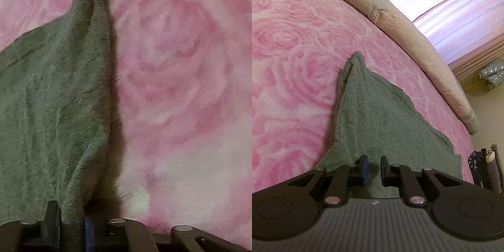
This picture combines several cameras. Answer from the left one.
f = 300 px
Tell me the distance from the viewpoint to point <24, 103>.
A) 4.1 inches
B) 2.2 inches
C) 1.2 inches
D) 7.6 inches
D
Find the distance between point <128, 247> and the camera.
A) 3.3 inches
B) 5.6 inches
A
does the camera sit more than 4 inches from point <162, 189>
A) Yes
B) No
A
